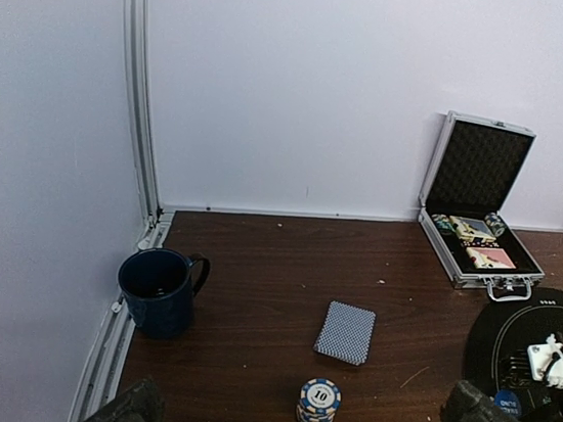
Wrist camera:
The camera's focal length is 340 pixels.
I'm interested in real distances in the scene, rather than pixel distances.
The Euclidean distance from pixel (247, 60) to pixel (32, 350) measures 516 mm.
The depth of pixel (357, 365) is 388 mm.
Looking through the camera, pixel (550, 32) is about 474 mm away.
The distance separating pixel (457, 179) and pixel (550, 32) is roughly 376 mm.
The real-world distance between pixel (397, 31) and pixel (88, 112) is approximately 494 mm.
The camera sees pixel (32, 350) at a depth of 282 mm.
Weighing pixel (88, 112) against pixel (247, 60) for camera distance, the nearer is pixel (88, 112).
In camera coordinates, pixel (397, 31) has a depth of 506 mm.
